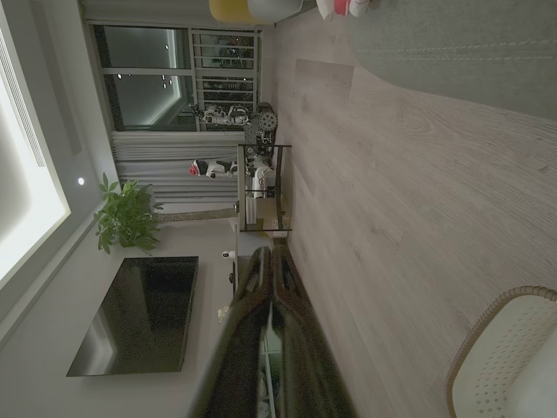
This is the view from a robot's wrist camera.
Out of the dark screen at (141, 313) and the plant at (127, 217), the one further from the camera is the plant.
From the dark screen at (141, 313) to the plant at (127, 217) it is 156 cm.
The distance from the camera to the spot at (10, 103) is 280 cm.
